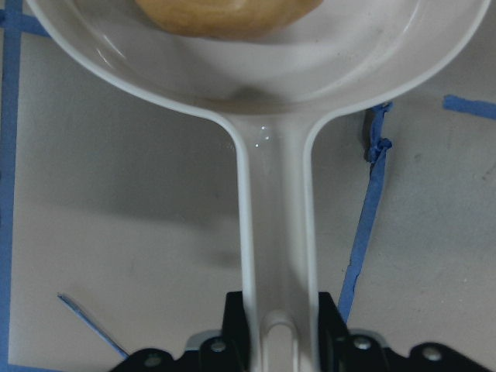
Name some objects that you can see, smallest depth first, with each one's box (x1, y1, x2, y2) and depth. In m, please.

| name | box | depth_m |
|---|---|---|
| brown bread roll | [136, 0, 322, 40] | 0.177 |
| knotted blue strip | [338, 103, 392, 322] | 0.234 |
| thin blue stick | [57, 294, 129, 358] | 0.248 |

